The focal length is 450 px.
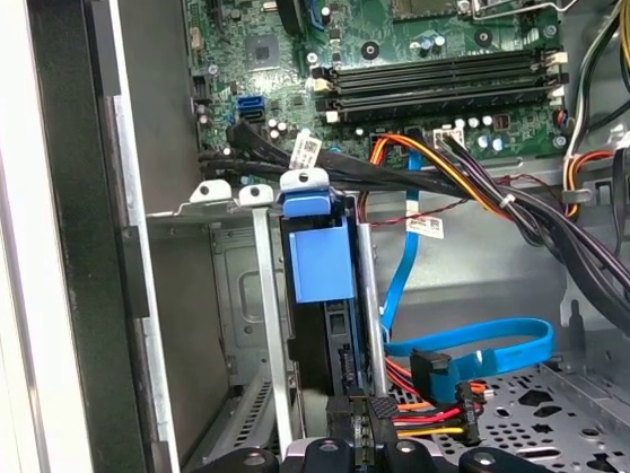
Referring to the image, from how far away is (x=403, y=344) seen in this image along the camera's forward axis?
0.215m

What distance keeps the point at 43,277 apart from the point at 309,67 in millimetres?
247

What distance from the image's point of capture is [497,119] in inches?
11.34

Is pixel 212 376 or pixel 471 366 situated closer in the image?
pixel 471 366

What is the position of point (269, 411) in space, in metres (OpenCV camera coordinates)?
(-0.026, 0.099, 0.253)

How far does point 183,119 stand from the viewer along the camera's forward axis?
10.84 inches

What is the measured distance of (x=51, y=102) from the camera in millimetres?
149

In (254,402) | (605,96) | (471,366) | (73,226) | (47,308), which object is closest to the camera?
(73,226)

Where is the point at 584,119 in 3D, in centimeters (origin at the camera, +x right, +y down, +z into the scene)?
(17.6, -7.7, 28.6)

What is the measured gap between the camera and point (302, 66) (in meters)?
0.300

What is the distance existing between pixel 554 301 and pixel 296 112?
225mm

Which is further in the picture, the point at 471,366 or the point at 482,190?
the point at 482,190

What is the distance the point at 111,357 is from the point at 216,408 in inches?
5.29

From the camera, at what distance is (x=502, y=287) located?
1.031 ft

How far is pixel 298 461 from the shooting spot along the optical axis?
0.112m

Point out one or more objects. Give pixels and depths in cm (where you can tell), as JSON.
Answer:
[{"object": "blue data cable", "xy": [493, 361]}, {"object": "metal drive cage", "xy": [268, 343]}, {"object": "disk", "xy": [320, 265], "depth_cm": 16.3}]

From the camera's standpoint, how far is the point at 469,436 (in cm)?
16.5

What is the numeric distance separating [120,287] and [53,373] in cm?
24.5
